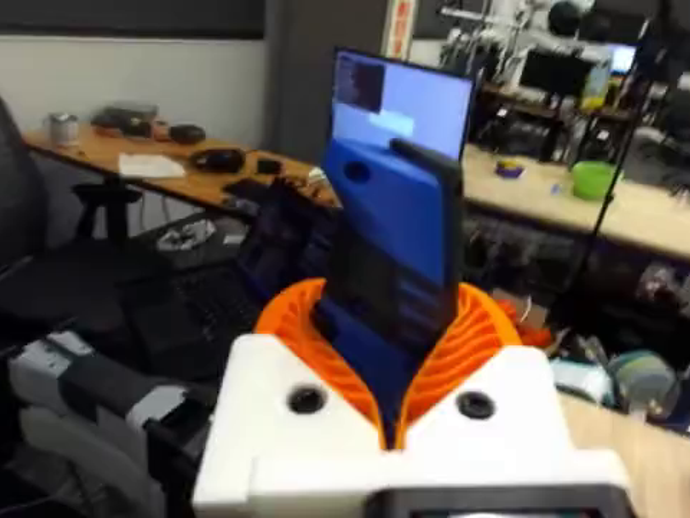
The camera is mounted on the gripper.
foreground pick, the point at 189,192 vs the phone case at pixel 396,246 = the phone case at pixel 396,246
estimated depth of the point at 161,229 = 3.0 m
closer: the point at 131,65 or the point at 260,357 = the point at 260,357
